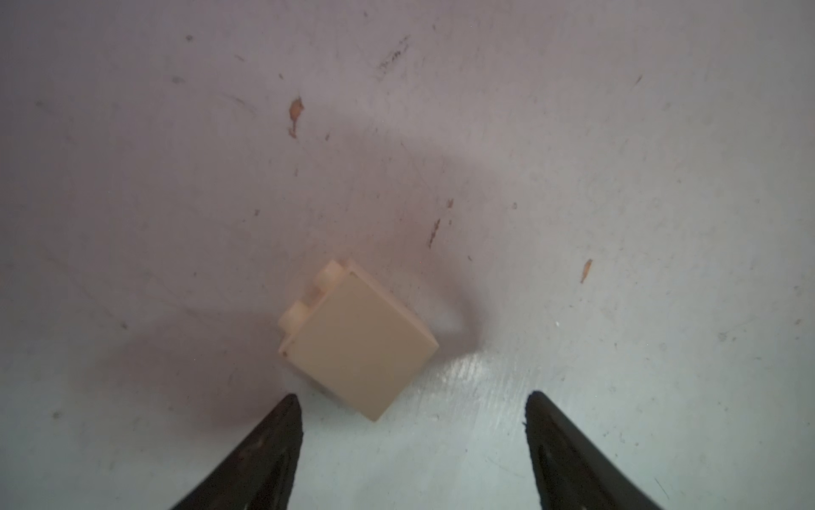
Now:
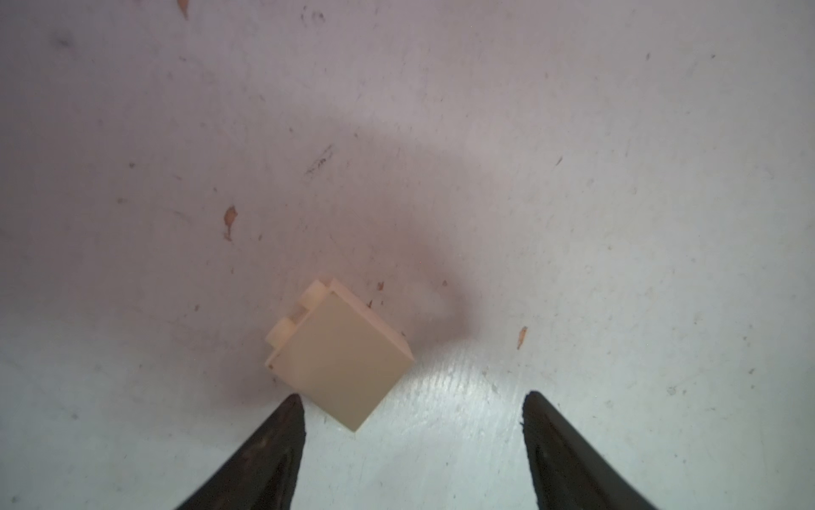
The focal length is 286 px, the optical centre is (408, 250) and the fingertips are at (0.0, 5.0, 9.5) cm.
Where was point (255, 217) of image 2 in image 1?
[323, 113]
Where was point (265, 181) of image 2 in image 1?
[335, 72]
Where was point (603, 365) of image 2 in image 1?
[662, 306]
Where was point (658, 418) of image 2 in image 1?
[707, 364]
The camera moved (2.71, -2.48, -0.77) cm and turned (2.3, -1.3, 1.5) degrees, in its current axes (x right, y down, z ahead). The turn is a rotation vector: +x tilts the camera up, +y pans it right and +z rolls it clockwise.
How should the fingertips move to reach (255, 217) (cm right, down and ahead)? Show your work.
In image 1: (323, 113)
Lens distortion: small
Corrected for the turn = (323, 113) rotated by (-2.3, 1.3, -1.5) degrees = (328, 130)
Parallax in y = 130 − 217 = -87 px
Pixels from centre = 130 − 250 = -120 px
Depth = (focal length × move down − pixels from centre × move ahead) ÷ parallax = (286 × (-2.48) − (-120) × (-0.77)) ÷ (-87) = (-709.28 − 92.4) ÷ (-87) = -801.68 ÷ (-87) = 9.2 cm
Right of the camera = (x − centre x) × depth ÷ focal length = (255 − 408) × 9.2 ÷ 286 = -4.9 cm
Down from the camera = (y − centre y) × depth ÷ focal length = (217 − 250) × 9.2 ÷ 286 = -1.1 cm
From the fingertips = (right, down, depth) − fingertips = (-4.9, -1.1, 9.2) − (0.0, 5.0, 9.5) = (-4.9, -6.1, -0.3) cm
If I closed now, would that point be between the fingertips? no
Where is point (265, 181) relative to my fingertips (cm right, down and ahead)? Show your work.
In image 1: (335, 72)
Lens distortion: small
Corrected for the turn = (335, 72) rotated by (-2.3, 1.3, -1.5) degrees = (339, 90)
Parallax in y = 90 − 181 = -91 px
Pixels from centre = 90 − 250 = -160 px
Depth = (focal length × move down − pixels from centre × move ahead) ÷ parallax = (286 × (-2.48) − (-160) × (-0.77)) ÷ (-91) = (-709.28 − 123.2) ÷ (-91) = -832.48 ÷ (-91) = 9.1 cm
Right of the camera = (x − centre x) × depth ÷ focal length = (265 − 408) × 9.1 ÷ 286 = -4.5 cm
Down from the camera = (y − centre y) × depth ÷ focal length = (181 − 250) × 9.1 ÷ 286 = -2.2 cm
From the fingertips = (right, down, depth) − fingertips = (-4.5, -2.2, 9.1) − (0.0, 5.0, 9.5) = (-4.5, -7.2, -0.4) cm
If I closed now, would that point be between the fingertips? no
